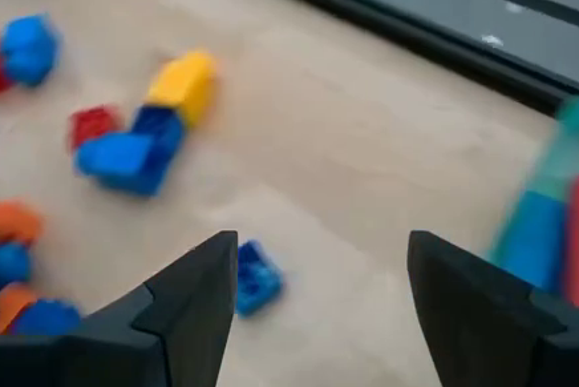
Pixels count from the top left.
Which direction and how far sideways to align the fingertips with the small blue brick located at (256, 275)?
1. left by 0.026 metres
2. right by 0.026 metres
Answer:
1
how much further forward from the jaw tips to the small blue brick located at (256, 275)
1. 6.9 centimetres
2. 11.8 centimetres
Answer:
2
